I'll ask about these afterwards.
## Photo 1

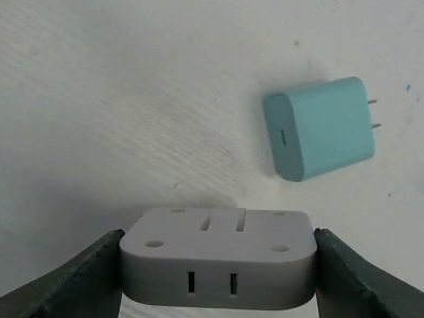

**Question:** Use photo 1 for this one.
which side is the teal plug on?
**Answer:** right

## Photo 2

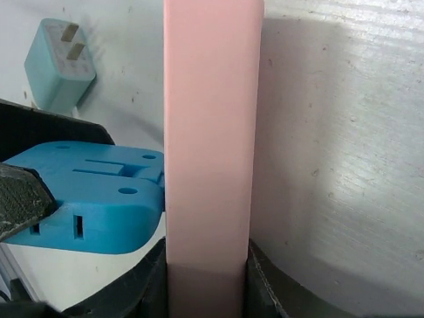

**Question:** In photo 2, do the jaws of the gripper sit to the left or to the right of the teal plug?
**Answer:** right

